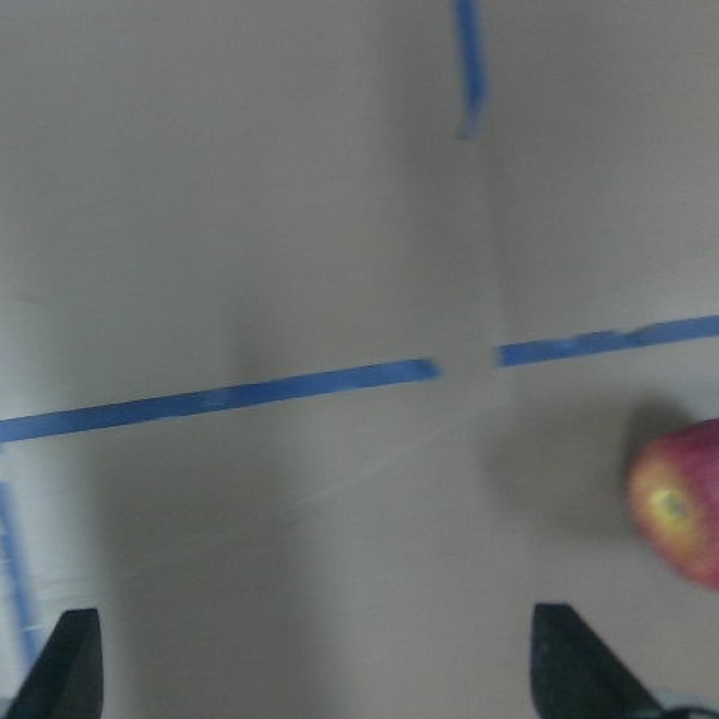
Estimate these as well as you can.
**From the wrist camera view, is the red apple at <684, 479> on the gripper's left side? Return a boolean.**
false

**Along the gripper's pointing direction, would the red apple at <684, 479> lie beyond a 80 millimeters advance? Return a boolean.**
true

